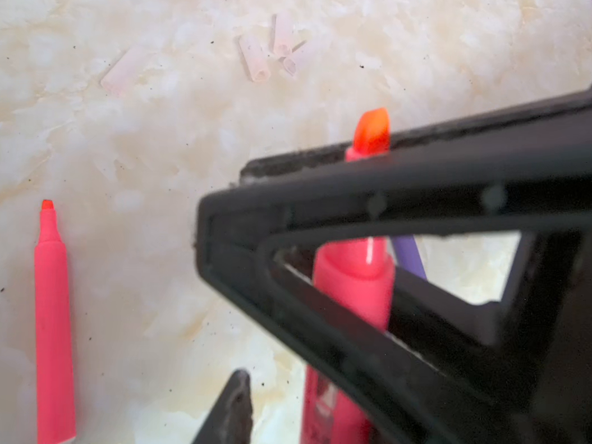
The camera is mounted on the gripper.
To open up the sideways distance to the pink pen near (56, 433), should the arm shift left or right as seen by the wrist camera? right
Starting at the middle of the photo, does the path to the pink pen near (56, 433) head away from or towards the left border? towards
